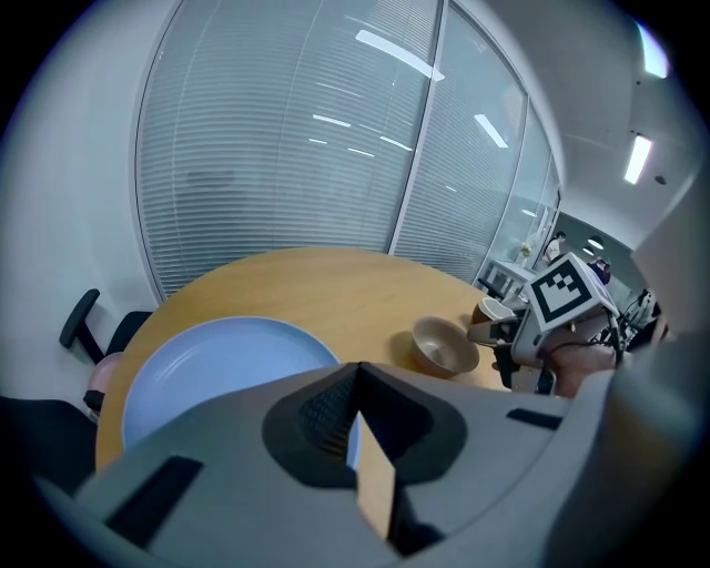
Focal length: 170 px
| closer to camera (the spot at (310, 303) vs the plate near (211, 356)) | plate near (211, 356) |
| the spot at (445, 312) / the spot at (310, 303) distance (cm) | 33.0 |
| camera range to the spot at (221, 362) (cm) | 17.4 |
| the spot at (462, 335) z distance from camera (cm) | 25.8 |
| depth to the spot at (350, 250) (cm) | 65.2 |
